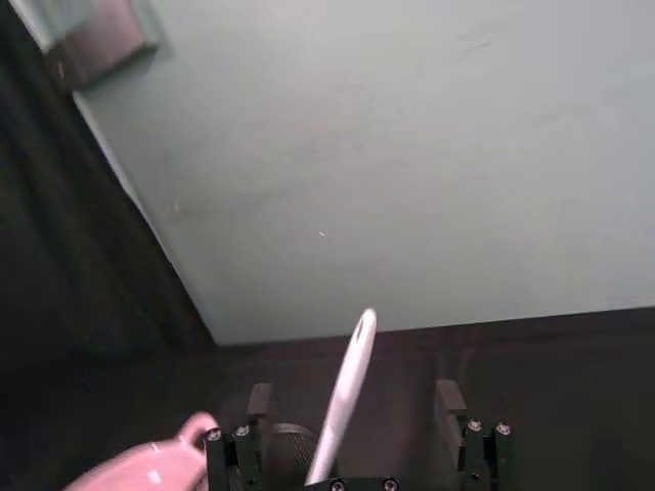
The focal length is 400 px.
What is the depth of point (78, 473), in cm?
45.2
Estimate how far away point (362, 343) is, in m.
0.190
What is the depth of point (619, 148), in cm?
59.1
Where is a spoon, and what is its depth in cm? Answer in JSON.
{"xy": [350, 367], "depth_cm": 19.3}
